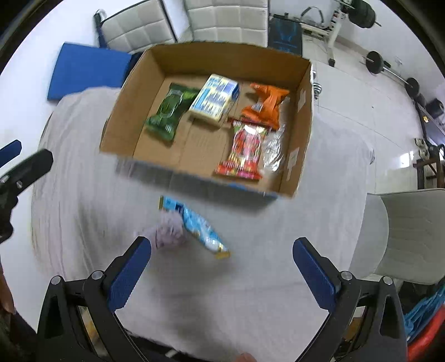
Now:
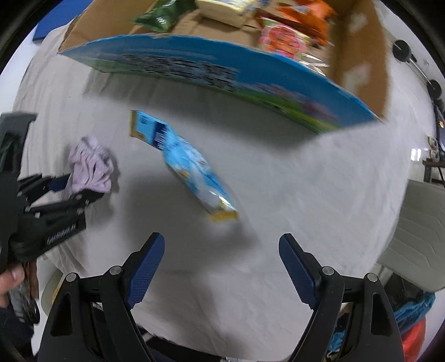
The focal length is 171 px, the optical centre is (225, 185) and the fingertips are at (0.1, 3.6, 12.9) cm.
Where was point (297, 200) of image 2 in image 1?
[267, 241]
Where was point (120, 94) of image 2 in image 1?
[146, 179]
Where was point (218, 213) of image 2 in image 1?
[218, 254]
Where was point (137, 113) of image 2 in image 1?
[164, 198]
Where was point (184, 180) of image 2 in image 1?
[197, 237]
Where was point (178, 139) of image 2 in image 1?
[191, 213]
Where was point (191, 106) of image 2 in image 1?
[195, 190]
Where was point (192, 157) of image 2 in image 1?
[201, 223]
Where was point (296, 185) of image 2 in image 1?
[265, 232]
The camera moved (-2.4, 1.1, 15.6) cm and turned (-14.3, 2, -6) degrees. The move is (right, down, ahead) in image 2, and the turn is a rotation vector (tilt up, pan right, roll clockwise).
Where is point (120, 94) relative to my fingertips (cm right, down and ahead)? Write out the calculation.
Same point in image 1: (146, 179)
Lens distortion: too large to triangulate
Estimated depth ≈ 16.5 cm
Right of the camera ≈ -13.4 cm
Down from the camera ≈ -11.6 cm
From the fingertips = (right, down, depth) - fingertips = (-13.4, -11.6, 16.5) - (0.1, 3.6, 12.9) = (-13.5, -15.2, 3.6) cm
Between the fingers? no
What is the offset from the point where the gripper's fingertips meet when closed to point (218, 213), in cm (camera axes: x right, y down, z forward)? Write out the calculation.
Same point in image 1: (218, 254)
Lens distortion: too large to triangulate
Estimated depth ≈ 17.0 cm
Right of the camera = (x - centre x) × depth / focal length = (218 - 225) × 17.0 / 171 = -0.7 cm
Down from the camera = (y - centre y) × depth / focal length = (213 - 185) × 17.0 / 171 = 2.8 cm
From the fingertips = (right, down, depth) - fingertips = (-0.7, 2.8, 17.0) - (0.1, 3.6, 12.9) = (-0.8, -0.8, 4.1) cm
Between the fingers? no
